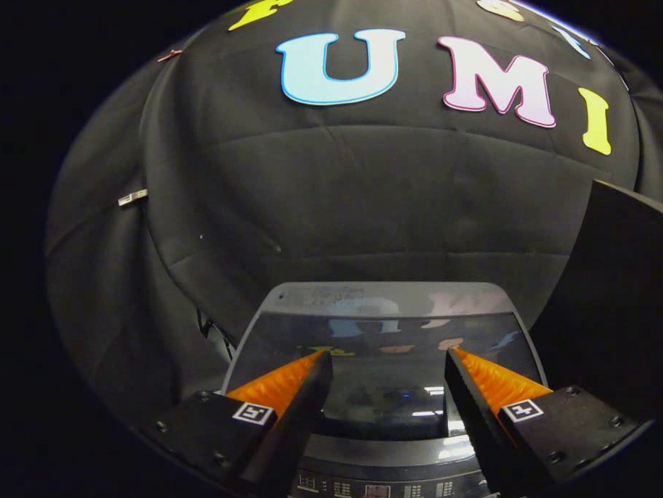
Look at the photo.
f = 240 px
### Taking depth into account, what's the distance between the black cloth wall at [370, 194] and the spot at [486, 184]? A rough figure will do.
approx. 24 centimeters

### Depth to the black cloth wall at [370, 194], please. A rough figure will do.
approx. 43 centimeters

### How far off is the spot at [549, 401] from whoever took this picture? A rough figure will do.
approx. 4 centimeters

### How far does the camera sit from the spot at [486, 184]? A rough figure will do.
approx. 39 centimeters

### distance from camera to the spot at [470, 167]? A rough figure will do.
approx. 38 centimeters

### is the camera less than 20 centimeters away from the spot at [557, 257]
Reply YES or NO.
NO

